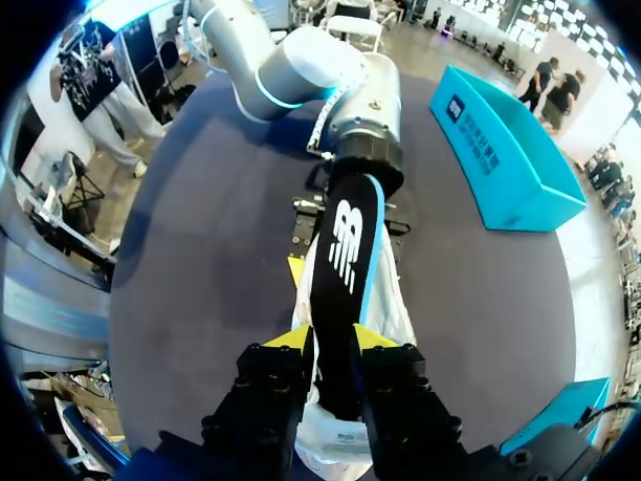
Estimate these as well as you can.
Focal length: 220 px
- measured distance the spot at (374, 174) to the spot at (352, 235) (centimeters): 7
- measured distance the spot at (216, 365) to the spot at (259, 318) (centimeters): 8
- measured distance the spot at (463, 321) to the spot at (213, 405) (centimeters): 35
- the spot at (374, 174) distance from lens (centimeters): 18
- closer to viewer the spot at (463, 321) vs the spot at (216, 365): spot at (216, 365)
